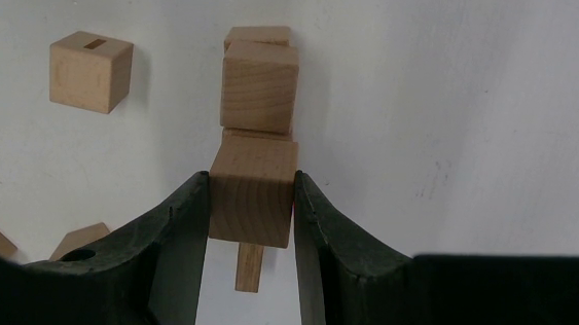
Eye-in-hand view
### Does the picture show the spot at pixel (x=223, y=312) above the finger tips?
nope

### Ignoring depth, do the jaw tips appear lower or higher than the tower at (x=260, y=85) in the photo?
lower

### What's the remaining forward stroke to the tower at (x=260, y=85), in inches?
approximately 1.3 in

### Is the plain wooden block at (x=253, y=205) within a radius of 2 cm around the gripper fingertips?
yep

